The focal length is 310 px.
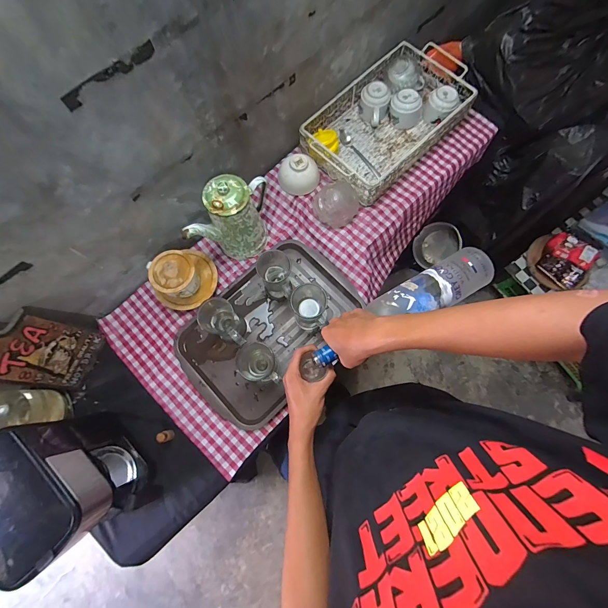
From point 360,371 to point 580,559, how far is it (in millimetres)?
1319

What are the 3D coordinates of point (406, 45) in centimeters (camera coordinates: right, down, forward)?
(28.3, -70.8, 83.8)

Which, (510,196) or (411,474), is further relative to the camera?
(510,196)

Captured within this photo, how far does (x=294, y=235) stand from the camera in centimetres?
82.0

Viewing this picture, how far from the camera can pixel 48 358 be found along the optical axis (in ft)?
2.118

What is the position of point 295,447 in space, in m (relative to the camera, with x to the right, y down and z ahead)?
(-0.012, 0.208, 0.442)

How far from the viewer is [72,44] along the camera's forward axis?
1.230ft

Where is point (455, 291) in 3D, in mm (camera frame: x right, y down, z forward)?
(247, -21, 498)

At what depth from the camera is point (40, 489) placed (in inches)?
17.42

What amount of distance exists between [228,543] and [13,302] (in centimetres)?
123.8

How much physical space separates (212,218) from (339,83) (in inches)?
19.78

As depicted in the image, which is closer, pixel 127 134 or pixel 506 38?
pixel 127 134

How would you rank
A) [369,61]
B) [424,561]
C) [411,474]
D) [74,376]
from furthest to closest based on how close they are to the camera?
[369,61]
[74,376]
[411,474]
[424,561]

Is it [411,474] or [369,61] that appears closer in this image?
[411,474]

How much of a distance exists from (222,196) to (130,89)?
0.216 metres

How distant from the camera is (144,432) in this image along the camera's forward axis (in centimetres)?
68.6

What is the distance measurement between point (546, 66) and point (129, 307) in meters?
1.241

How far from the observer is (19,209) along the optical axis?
18.41 inches

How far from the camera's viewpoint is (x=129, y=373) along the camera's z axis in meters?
0.743

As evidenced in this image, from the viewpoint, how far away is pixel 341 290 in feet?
2.557

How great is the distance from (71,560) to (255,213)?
164.6 cm

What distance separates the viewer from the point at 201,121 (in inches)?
23.03

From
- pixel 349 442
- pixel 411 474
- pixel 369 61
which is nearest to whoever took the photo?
pixel 411 474
